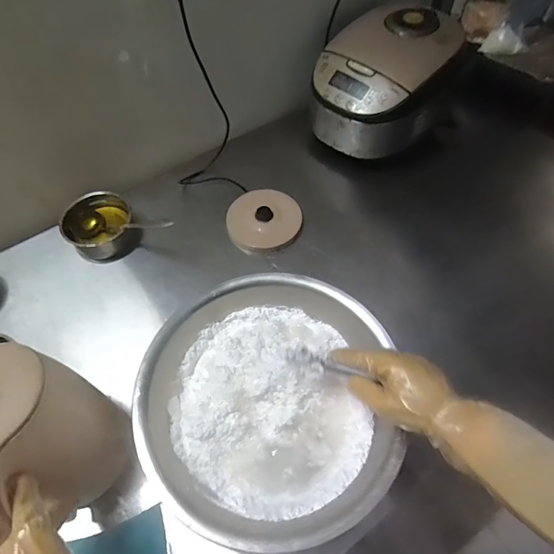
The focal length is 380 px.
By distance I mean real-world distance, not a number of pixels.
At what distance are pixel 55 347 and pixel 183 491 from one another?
0.364m

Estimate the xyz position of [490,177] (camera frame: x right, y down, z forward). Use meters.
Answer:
(0.711, -0.329, 1.291)

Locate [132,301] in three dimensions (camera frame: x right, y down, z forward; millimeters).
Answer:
(-280, 48, 732)

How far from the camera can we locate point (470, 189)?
4.565 ft

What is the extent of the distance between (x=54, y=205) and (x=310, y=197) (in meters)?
0.614

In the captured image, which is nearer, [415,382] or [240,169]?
[415,382]

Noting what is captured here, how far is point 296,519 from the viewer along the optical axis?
1.535 ft

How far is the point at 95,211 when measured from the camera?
80.4 cm

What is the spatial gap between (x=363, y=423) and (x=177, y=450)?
0.895ft

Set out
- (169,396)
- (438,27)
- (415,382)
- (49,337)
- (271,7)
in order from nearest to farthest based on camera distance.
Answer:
(415,382) → (169,396) → (49,337) → (271,7) → (438,27)

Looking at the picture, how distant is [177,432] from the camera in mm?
550

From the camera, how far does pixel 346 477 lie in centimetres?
50.6

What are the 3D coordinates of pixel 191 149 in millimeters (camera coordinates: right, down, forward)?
(-192, -284, 860)

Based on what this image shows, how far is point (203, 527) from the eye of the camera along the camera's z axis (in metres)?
0.444

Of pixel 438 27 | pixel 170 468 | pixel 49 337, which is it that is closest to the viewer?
pixel 170 468

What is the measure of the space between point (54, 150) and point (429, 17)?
83.6 cm

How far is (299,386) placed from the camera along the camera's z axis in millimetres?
574

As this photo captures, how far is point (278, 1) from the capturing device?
0.742 m

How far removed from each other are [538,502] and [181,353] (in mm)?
473

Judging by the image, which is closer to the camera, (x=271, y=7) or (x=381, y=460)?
(x=381, y=460)

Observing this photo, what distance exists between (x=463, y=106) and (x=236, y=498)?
4.034 feet

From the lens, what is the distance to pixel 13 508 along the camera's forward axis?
14.52 inches

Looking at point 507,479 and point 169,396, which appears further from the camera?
point 169,396
